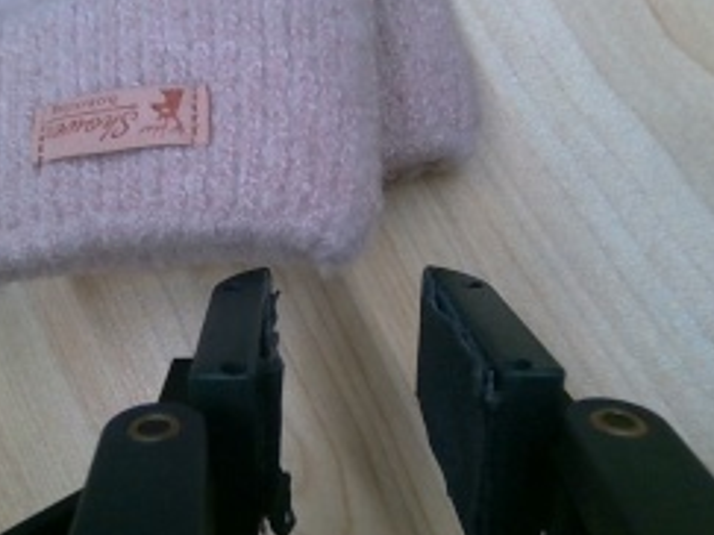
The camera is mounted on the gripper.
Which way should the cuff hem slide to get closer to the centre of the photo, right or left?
Right.
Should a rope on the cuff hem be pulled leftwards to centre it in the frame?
No.
